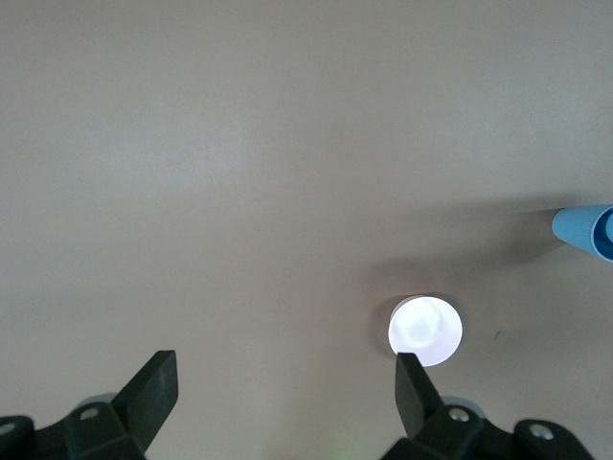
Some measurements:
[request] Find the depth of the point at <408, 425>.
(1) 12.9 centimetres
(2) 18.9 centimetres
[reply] 1
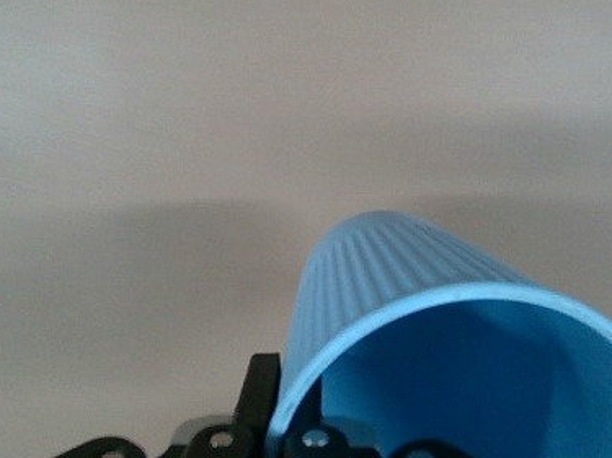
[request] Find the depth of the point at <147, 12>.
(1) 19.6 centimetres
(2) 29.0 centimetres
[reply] 2
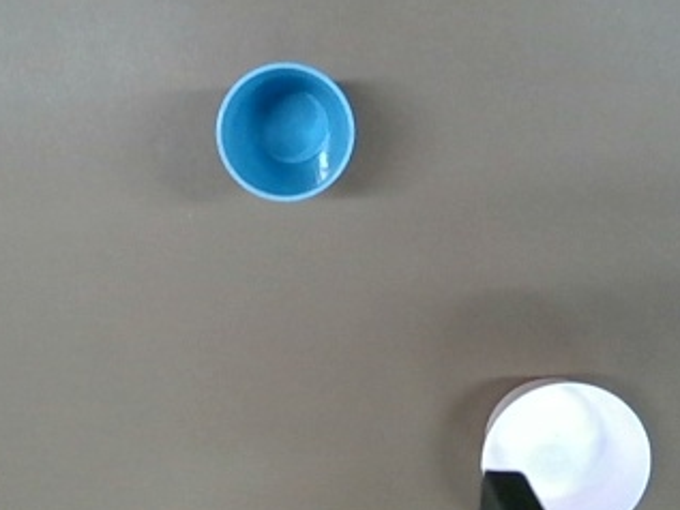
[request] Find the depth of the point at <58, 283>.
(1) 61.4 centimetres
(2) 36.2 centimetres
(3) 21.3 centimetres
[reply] 1
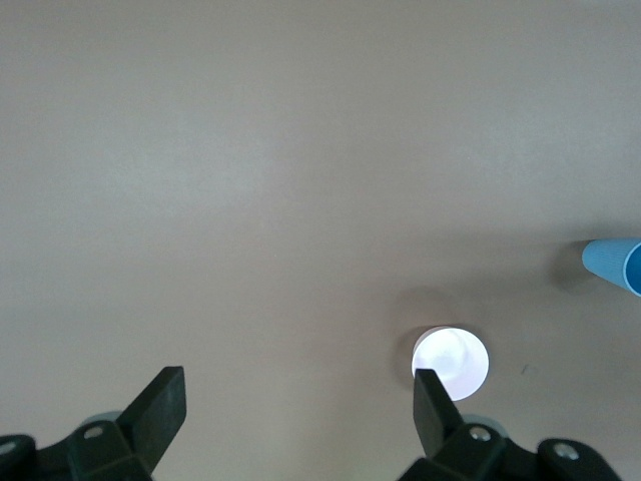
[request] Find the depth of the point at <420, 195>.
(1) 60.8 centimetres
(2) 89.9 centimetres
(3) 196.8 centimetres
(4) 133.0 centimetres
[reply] 1
